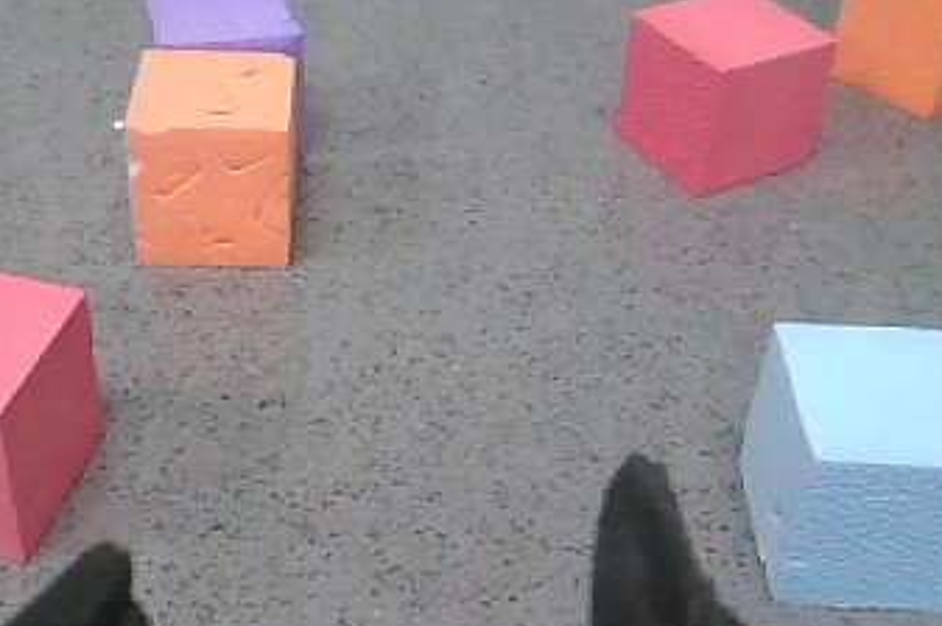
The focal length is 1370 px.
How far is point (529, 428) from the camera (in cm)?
46.7
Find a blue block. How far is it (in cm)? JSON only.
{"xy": [884, 462], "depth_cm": 37.2}
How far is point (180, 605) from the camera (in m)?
0.403
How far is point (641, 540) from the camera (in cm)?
11.4
